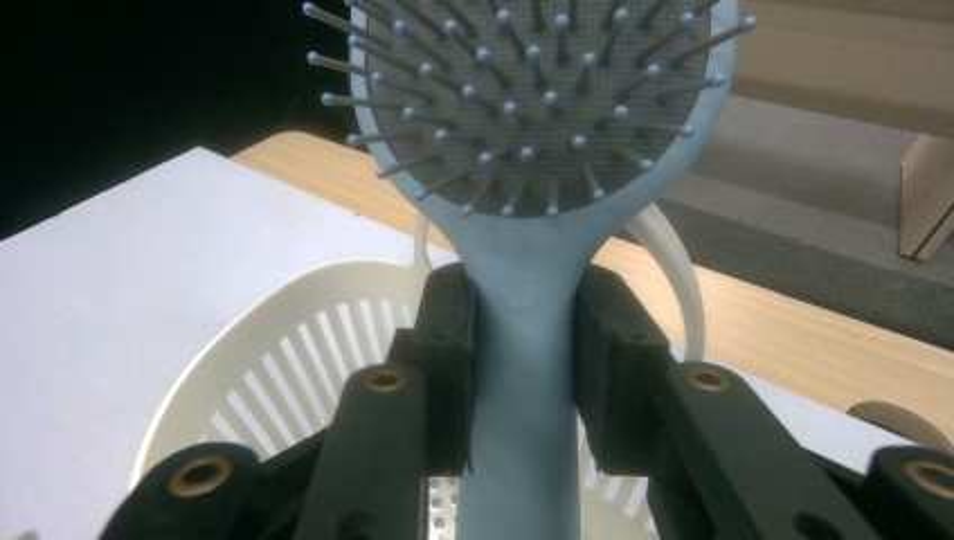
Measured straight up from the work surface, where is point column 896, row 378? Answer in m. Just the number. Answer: 0.000
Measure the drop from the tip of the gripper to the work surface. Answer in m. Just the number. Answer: 0.145
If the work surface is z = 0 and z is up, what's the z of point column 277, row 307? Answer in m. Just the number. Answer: 0.105
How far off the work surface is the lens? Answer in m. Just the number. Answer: 0.226
